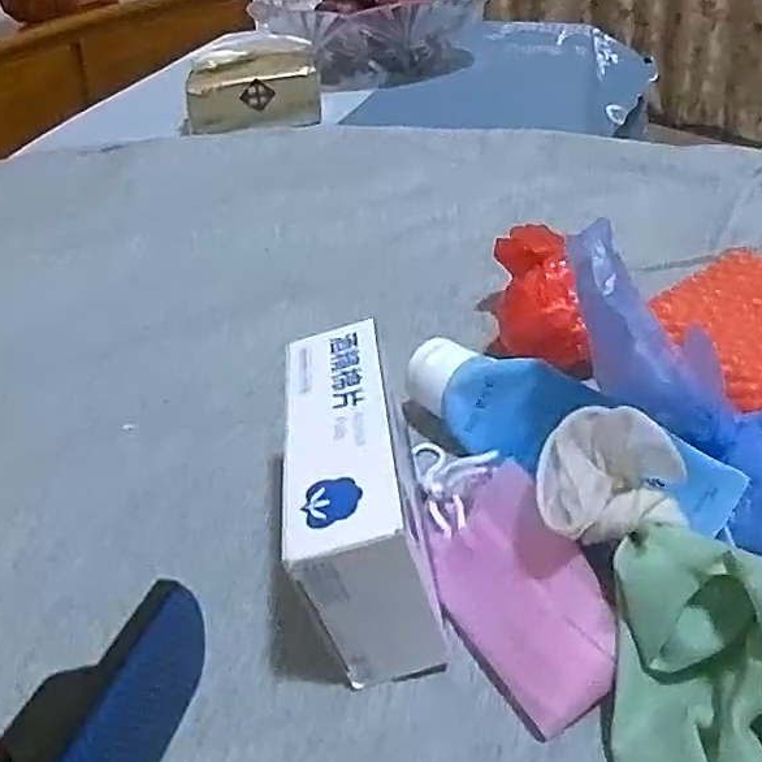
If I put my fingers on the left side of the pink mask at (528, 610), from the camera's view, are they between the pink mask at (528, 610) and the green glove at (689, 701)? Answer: no
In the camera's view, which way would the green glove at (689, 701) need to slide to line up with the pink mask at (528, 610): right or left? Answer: left
